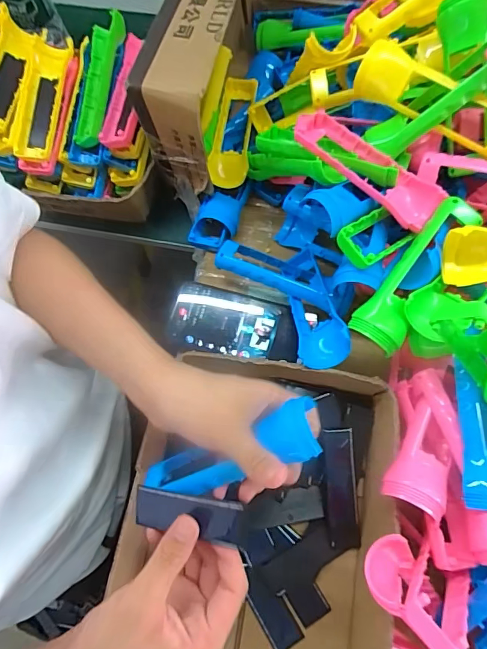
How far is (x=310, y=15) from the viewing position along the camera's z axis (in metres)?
0.585

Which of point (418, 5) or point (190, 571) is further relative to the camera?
point (418, 5)

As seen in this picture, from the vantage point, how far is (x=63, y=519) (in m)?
0.359

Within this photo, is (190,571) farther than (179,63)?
No

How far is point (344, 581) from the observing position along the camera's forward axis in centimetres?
40.1

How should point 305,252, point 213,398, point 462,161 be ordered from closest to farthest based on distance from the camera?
point 213,398
point 462,161
point 305,252

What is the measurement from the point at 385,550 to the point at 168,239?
1.469 ft

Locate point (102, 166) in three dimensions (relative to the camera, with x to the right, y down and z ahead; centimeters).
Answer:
(-17.6, -19.8, 51.9)

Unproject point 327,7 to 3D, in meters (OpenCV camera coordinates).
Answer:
(0.122, -0.461, 0.605)

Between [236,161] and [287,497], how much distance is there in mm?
391

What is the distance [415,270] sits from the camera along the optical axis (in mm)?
368

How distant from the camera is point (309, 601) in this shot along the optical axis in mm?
398

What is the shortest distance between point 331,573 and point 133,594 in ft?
0.704

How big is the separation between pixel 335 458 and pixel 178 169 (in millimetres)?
377

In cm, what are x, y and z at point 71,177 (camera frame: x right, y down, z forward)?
(-22.4, -19.1, 54.1)

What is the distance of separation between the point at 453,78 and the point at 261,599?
522 mm

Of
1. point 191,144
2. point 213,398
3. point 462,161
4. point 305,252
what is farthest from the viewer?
point 305,252

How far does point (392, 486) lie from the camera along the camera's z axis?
33.4 cm

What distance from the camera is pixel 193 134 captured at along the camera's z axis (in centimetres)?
43.0

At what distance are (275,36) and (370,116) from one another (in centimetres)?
25.5

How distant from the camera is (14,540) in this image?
0.300 m

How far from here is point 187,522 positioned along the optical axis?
284mm

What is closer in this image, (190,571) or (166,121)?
(190,571)
